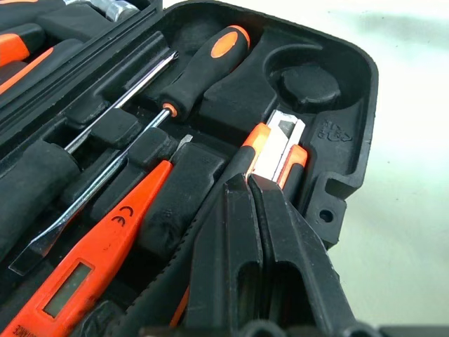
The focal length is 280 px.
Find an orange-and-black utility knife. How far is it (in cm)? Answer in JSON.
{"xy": [280, 151], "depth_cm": 12.2}
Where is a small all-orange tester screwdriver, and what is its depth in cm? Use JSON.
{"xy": [105, 246], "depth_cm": 9.6}
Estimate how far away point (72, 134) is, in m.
0.129
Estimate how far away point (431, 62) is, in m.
0.203
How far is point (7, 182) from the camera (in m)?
0.100
